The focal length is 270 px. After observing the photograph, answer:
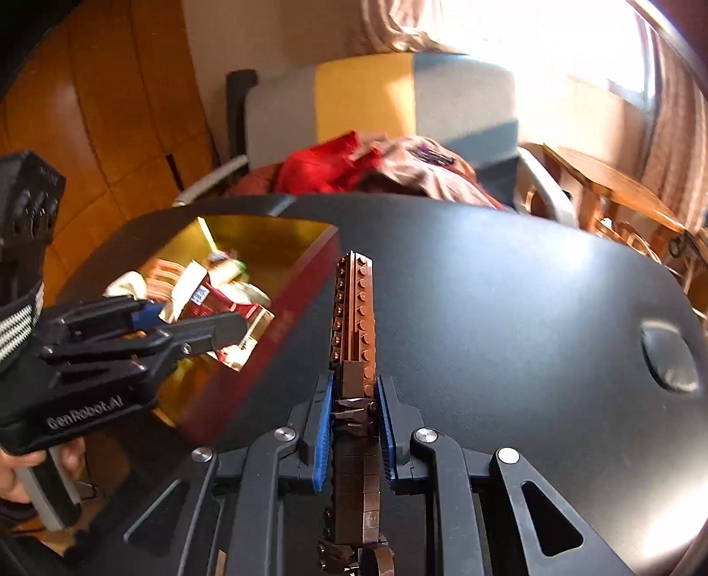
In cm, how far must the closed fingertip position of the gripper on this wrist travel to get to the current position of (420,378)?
11.7

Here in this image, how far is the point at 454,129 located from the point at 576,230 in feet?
1.971

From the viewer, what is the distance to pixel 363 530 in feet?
0.257

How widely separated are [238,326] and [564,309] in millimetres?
334

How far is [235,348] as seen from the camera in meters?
0.145

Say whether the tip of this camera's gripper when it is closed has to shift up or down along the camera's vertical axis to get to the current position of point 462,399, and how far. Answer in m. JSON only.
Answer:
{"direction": "down", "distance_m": 0.038}

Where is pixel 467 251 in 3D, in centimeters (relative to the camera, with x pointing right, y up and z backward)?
(15.5, 8.1, -34.2)

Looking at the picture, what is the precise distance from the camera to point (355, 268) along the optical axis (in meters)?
0.144

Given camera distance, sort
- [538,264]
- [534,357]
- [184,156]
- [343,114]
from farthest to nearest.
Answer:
1. [184,156]
2. [343,114]
3. [538,264]
4. [534,357]

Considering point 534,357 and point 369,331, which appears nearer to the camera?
point 369,331

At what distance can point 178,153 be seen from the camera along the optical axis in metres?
1.101

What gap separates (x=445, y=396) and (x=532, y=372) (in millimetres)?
92

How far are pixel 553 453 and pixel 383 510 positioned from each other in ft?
0.480

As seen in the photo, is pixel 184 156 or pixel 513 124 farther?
pixel 184 156

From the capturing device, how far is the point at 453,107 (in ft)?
2.254

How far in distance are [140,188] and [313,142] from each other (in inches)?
35.67

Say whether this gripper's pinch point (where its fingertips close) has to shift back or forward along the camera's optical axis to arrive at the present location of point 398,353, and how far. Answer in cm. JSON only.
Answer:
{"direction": "forward", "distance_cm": 12.0}

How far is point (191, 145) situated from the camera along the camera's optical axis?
1.165 meters

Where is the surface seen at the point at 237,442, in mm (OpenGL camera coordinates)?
(-100, -114, -202)

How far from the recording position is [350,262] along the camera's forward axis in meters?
0.146

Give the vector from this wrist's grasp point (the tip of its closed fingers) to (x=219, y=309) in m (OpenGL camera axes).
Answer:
(-0.081, 0.037, -0.020)

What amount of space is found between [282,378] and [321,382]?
0.146 m

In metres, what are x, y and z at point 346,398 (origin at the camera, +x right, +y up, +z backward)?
(-0.003, -0.035, -0.106)

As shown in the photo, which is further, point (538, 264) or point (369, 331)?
point (538, 264)

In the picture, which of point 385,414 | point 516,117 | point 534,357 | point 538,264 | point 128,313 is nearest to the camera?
point 385,414

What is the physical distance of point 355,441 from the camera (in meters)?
0.098

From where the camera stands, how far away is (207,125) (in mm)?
1219
